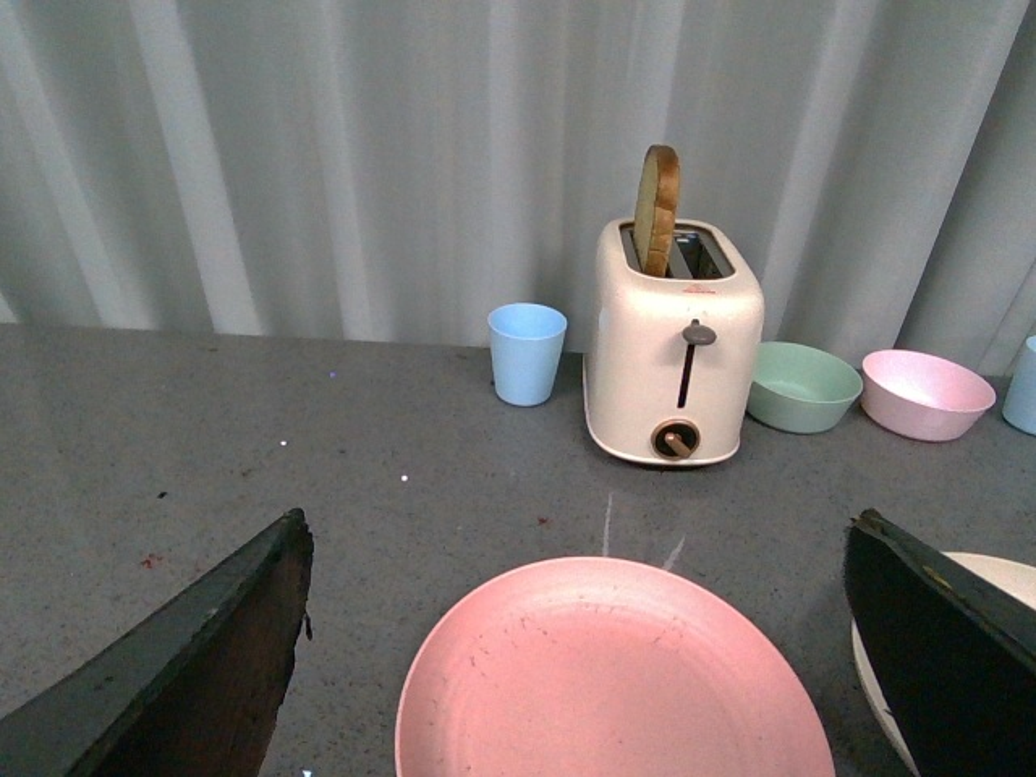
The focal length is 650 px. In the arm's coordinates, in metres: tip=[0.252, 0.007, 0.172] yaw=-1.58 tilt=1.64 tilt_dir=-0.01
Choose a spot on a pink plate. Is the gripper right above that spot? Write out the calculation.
Pink plate: pixel (599, 667)
Spot straight below the gripper: below the image
Gap right in the image ≈ 0.049 m
Gap up in the image ≈ 0.205 m
Image right, in the arm's axes = (cos(yaw), sin(yaw)) = (cos(-1.58), sin(-1.58)) = (-0.009, -1.000)
Image up, in the arm's axes = (-sin(yaw), cos(yaw)) = (1.000, -0.009)
Move = gap right · image right + gap up · image up = 0.049 · (-0.009, -1.000) + 0.205 · (1.000, -0.009) = (0.205, -0.051) m
New position = tip + move = (0.252, 0.007) + (0.205, -0.051) = (0.457, -0.044) m
Distance to move = √(0.205² + (-0.051)²) = 0.211 m
Lined up (within 0.02 m)? 0.211 ≥ 0.02, so no
